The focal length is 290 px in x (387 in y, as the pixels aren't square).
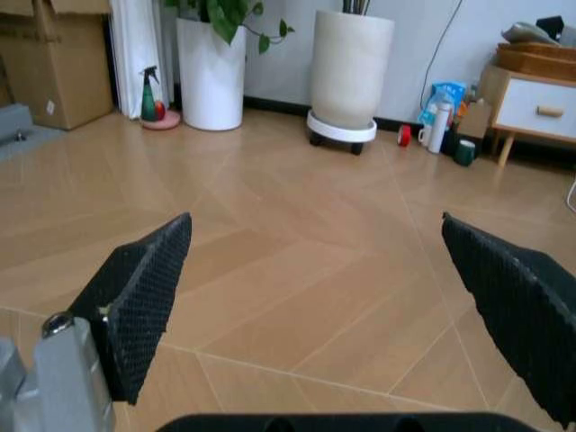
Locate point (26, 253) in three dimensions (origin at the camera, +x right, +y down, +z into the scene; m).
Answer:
(-0.701, 0.072, 0.780)

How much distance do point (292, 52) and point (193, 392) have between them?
1783 mm

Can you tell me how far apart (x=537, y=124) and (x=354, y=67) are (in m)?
1.08

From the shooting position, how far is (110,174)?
1154 millimetres

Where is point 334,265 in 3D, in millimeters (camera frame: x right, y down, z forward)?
(147, 109, 881)

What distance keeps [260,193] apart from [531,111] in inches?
60.52

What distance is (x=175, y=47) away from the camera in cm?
189.6

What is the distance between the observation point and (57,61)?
1315 mm

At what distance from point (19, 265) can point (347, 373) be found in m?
0.84

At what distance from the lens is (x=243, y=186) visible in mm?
1197

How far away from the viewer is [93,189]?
1056 millimetres

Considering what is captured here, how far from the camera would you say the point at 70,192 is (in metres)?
1.03

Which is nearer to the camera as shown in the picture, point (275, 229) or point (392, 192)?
point (275, 229)

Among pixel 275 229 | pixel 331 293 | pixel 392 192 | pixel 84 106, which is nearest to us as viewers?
pixel 331 293

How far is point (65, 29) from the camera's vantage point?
1333mm

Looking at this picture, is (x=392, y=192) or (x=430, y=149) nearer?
(x=392, y=192)

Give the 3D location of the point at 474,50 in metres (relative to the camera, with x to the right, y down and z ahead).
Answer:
(1.181, -0.782, 1.805)

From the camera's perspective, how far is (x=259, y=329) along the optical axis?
681 mm

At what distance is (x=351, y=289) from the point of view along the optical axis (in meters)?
0.81

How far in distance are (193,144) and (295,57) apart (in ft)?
2.94

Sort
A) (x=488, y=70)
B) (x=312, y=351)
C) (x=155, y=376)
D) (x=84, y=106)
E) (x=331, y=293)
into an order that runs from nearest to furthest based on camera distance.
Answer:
(x=155, y=376)
(x=312, y=351)
(x=331, y=293)
(x=84, y=106)
(x=488, y=70)

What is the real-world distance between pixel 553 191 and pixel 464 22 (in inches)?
34.68

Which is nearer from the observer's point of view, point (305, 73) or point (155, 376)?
point (155, 376)
